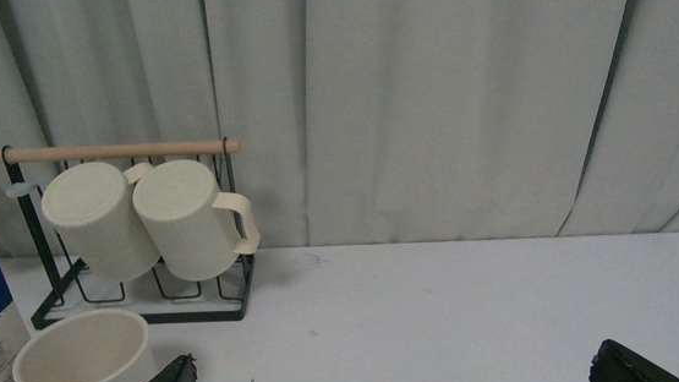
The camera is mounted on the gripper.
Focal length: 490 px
<question>Tell me the width of the cup at (185, 212) in the real world. (Unit: cm) A rough figure will do.</question>
<answer>9 cm</answer>
<question>Could you estimate how far the cup at (185, 212) is from the camera in cm? A rough figure will do.</question>
<answer>42 cm</answer>
<question>How far from the camera would you say the small white mug at (91, 361) is in cm? A rough figure will do.</question>
<answer>42 cm</answer>
